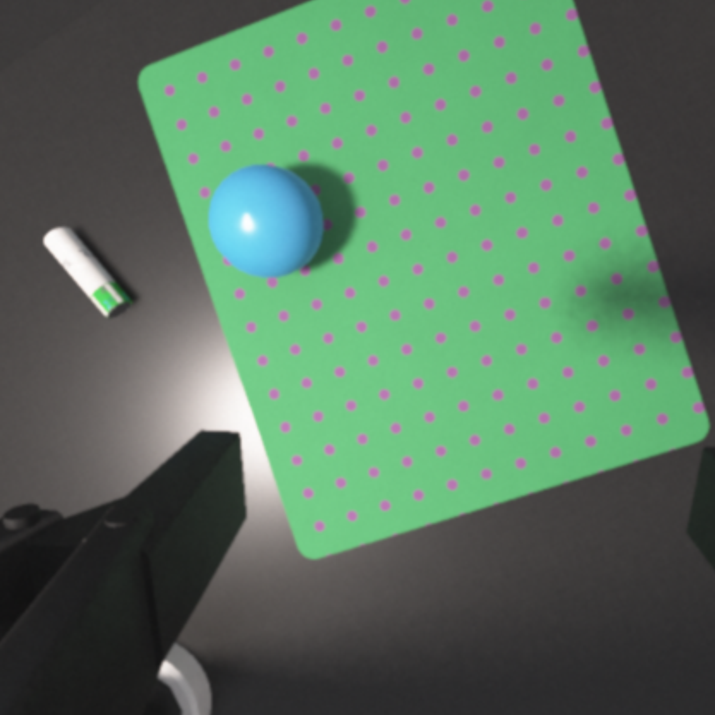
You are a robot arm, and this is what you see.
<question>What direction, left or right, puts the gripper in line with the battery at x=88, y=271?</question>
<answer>Left</answer>
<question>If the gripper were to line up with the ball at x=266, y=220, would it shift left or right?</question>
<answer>Left</answer>
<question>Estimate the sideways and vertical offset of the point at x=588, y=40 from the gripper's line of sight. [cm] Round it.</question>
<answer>9 cm to the right and 15 cm up</answer>
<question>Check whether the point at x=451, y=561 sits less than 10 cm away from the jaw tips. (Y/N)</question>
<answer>N</answer>
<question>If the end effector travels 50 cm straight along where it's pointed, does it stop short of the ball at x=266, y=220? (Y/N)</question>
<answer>N</answer>
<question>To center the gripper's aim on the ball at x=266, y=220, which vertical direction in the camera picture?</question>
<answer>Up</answer>
